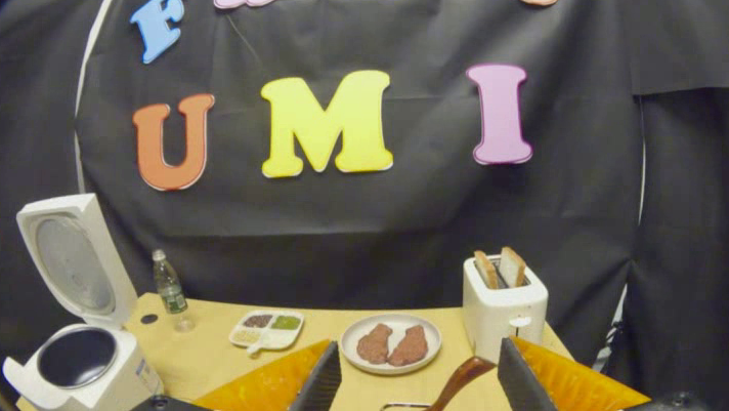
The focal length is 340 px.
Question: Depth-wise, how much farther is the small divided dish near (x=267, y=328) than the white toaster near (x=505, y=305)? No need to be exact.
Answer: 0.23 meters

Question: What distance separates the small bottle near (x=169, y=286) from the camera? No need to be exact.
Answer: 0.66 meters

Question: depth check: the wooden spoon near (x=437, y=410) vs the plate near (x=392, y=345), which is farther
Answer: The plate

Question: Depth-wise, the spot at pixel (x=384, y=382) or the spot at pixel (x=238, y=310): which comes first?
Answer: The spot at pixel (x=384, y=382)

